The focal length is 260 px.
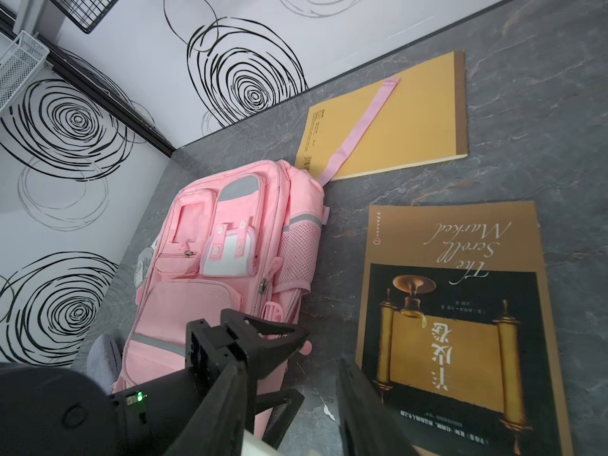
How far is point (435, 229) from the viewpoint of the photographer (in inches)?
10.66

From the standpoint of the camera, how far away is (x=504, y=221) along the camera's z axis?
24.7 cm

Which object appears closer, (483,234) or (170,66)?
(483,234)

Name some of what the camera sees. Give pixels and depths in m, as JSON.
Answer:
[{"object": "brown book", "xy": [453, 315], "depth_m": 0.234}]

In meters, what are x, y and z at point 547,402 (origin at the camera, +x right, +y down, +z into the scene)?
(0.167, 0.112, 0.187)

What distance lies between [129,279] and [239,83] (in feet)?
1.78

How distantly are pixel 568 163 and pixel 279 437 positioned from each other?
0.34 m

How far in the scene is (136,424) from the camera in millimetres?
137

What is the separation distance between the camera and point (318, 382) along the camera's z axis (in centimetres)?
28.2

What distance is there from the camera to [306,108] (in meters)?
0.52

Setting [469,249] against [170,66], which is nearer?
[469,249]

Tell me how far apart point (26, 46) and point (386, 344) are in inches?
37.29

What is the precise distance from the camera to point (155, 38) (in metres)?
0.58

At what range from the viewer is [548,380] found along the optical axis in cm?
19.2

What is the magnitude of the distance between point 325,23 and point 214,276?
0.47 metres

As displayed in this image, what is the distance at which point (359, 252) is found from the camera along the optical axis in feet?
1.06

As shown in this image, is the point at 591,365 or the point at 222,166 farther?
the point at 222,166

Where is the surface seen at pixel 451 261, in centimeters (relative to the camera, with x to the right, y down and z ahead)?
(14.0, 3.0, 25.3)
